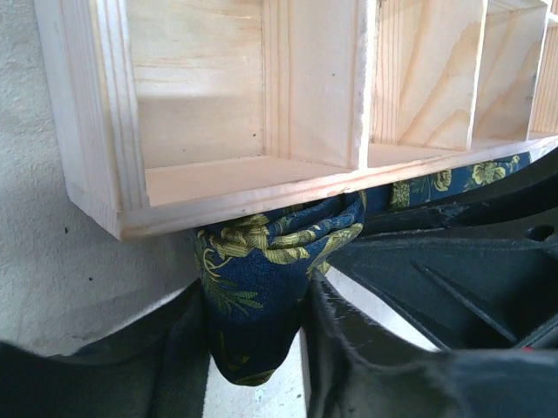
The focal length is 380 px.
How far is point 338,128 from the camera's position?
12.6 centimetres

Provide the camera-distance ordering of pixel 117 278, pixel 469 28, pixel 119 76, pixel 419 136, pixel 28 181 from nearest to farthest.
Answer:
1. pixel 119 76
2. pixel 28 181
3. pixel 117 278
4. pixel 469 28
5. pixel 419 136

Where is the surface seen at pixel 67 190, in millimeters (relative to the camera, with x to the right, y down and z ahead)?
(-66, -6, 117)

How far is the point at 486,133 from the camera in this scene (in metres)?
0.230

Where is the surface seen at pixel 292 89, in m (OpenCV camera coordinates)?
(0.005, -0.045, 0.141)

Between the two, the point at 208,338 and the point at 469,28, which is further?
the point at 469,28

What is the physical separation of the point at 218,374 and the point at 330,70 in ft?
0.461

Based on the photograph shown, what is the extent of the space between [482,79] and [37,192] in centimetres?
24.0

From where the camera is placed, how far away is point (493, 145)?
192mm

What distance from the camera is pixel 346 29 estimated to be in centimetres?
11.8

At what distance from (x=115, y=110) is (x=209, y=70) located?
0.242 feet

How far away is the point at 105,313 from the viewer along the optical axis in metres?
0.133

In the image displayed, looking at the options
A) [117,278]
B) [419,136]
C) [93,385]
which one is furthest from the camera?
[419,136]

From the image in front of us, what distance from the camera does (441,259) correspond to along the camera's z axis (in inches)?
5.95

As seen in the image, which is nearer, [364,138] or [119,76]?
[119,76]

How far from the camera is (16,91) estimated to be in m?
0.105

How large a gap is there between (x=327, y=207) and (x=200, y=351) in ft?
0.193

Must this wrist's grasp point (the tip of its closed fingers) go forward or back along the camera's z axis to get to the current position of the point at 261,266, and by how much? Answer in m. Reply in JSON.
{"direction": "back", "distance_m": 0.039}

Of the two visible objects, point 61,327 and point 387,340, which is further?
point 61,327

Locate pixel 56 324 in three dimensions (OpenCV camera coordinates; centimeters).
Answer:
(-7.4, 3.8, 12.3)

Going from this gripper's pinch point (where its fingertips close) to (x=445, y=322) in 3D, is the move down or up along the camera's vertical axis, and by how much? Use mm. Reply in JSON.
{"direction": "down", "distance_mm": 23}

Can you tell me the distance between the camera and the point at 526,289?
5.76 inches

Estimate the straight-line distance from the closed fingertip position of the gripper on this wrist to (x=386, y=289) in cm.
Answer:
5.6

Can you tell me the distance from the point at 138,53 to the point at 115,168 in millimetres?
65

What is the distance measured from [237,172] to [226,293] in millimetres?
38

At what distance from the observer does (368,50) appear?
0.376ft

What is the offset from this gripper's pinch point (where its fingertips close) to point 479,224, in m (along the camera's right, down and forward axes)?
(0.098, -0.019, 0.021)
